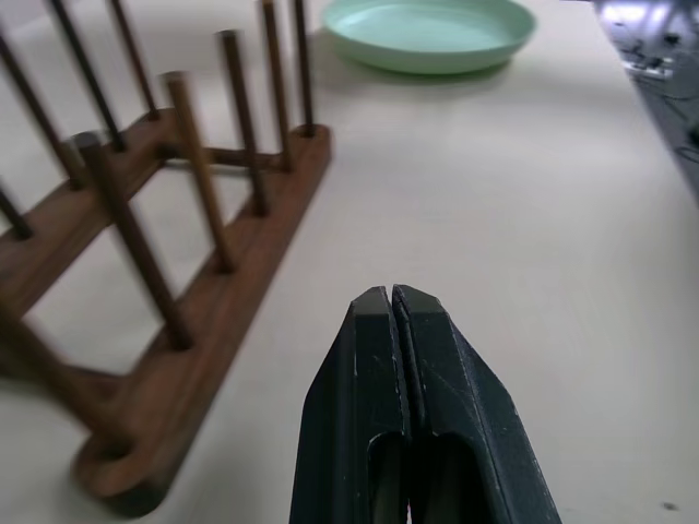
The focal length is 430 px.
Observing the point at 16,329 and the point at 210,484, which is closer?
the point at 16,329

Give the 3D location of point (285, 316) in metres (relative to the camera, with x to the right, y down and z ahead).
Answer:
(-0.027, 0.022, 0.181)

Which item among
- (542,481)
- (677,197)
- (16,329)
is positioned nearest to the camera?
(542,481)

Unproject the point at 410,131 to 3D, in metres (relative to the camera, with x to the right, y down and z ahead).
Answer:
(0.040, -0.088, 0.283)

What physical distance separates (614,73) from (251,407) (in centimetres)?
38.8

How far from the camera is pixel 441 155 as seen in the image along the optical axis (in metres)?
0.264

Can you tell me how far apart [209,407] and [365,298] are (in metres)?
0.093

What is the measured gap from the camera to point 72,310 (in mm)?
186

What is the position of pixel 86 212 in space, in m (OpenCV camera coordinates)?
(-0.132, -0.026, 0.214)

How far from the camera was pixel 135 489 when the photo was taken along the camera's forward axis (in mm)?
120

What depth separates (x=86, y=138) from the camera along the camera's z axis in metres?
0.102

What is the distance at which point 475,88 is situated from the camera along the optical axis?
33.0 centimetres

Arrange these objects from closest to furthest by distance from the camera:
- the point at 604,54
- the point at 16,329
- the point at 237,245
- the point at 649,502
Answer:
the point at 16,329 → the point at 649,502 → the point at 237,245 → the point at 604,54

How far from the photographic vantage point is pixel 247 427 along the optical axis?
0.483 feet

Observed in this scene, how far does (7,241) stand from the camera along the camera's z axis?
0.635 ft

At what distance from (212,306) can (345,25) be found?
1.154ft

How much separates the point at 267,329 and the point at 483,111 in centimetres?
22.5

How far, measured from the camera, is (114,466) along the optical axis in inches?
4.78

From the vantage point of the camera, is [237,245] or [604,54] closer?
[237,245]

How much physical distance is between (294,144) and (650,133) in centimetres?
23.9

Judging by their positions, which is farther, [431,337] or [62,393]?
[62,393]

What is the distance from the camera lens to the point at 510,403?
0.216 feet

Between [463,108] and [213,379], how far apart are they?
0.253m
